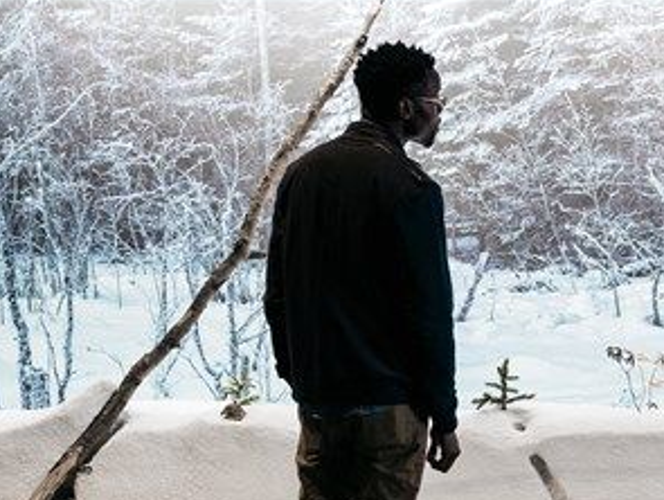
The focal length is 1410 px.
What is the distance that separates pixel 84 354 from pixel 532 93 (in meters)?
1.55

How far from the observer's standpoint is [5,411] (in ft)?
14.0

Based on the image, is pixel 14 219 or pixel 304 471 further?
pixel 14 219

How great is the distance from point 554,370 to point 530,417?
161 millimetres

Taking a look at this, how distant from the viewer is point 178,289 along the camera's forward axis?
168 inches

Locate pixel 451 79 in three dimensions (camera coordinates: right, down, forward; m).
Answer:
(0.36, -0.51, 4.26)

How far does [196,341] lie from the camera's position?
426 cm

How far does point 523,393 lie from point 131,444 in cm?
117

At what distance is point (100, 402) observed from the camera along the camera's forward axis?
13.9 feet

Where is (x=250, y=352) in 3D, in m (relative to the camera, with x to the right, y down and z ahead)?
(-0.24, 0.31, 4.24)

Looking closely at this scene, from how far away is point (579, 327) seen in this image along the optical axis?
4179 mm

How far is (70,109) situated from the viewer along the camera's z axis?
4.31 meters

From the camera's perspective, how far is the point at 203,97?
4309 millimetres

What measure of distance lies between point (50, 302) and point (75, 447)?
0.44 m

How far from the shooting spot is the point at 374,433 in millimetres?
3280

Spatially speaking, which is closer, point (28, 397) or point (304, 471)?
point (304, 471)

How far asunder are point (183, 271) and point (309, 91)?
2.16ft

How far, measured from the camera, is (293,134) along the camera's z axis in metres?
4.27

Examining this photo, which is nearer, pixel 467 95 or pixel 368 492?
pixel 368 492

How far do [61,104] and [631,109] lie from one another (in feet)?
5.59

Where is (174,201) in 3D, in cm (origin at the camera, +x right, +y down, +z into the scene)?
(-47, -14, 429)
